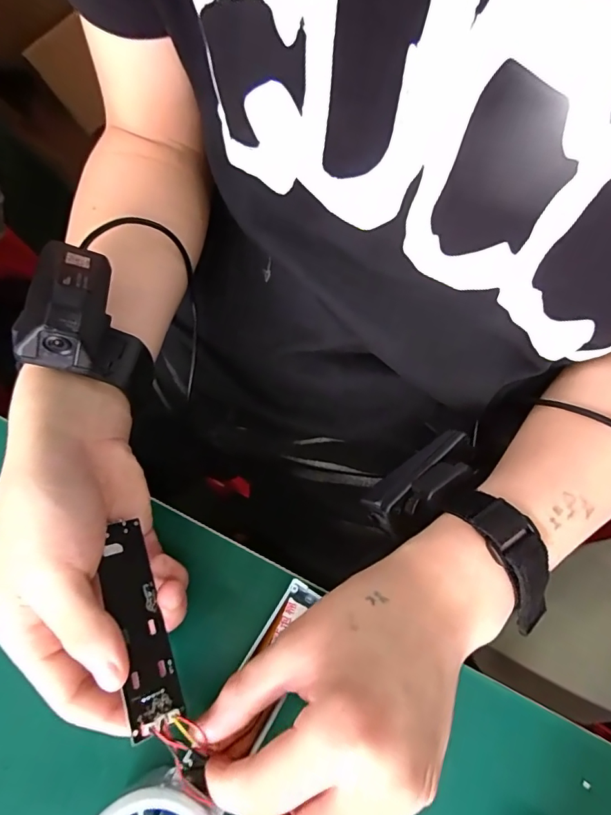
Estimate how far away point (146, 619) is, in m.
0.207
